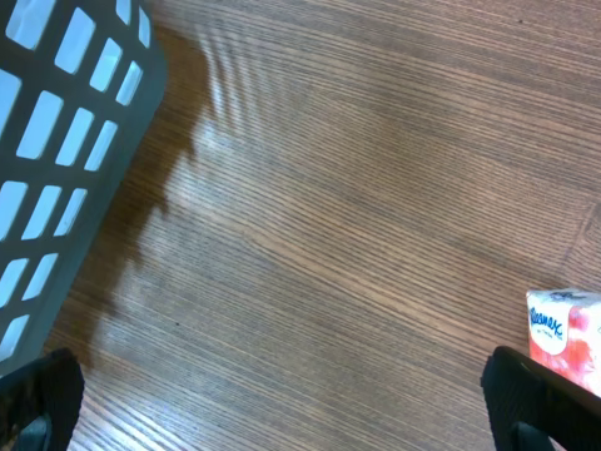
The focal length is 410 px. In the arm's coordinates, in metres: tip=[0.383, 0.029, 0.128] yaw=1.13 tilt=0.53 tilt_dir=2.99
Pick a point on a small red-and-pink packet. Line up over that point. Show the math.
Small red-and-pink packet: at (594, 331)
Going straight down, the gripper lands at: (324, 298)
Error right in the picture ≈ 0.112 m
Error up in the picture ≈ -0.003 m
Picture right, in the arm's axes = (cos(yaw), sin(yaw)) = (cos(1.13), sin(1.13)) = (0.427, 0.904)
Picture up, in the arm's axes = (-sin(yaw), cos(yaw)) = (-0.904, 0.427)
Move = error right × picture right + error up × picture up = 0.112 × (0.427, 0.904) + (-0.003) × (-0.904, 0.427) = (0.051, 0.100) m
New position = tip + move = (0.383, 0.029) + (0.051, 0.100) = (0.434, 0.129) m
Length of the move = √(0.051² + 0.100²) = 0.112 m
Lined up before moving (within 0.02 m)? 0.112 ≥ 0.02, so no
